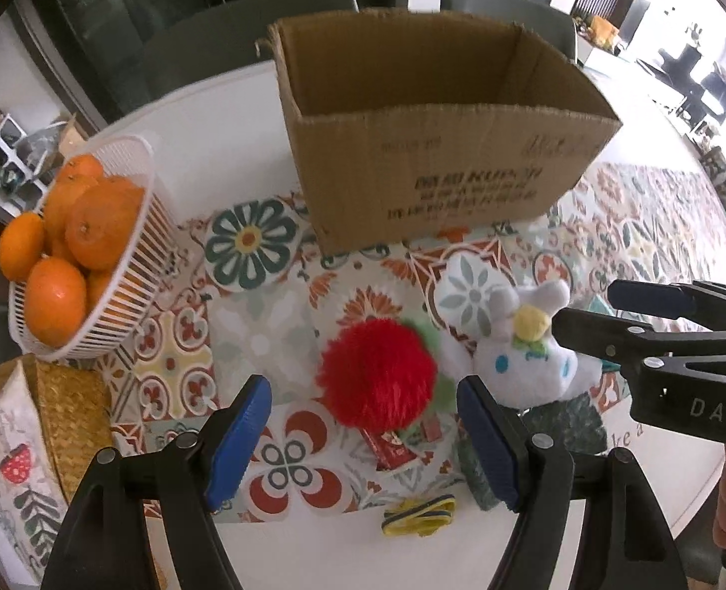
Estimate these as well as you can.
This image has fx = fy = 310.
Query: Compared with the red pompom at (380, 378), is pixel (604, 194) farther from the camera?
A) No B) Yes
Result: B)
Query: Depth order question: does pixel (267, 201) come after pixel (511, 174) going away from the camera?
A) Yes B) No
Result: A)
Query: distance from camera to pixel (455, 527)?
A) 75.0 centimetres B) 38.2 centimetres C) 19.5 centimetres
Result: C)
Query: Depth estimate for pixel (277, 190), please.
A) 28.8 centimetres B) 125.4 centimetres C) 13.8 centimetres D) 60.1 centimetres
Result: A)
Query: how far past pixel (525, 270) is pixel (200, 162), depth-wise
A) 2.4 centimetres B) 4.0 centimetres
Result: B)
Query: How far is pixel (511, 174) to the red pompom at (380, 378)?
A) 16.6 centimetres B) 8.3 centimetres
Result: A)
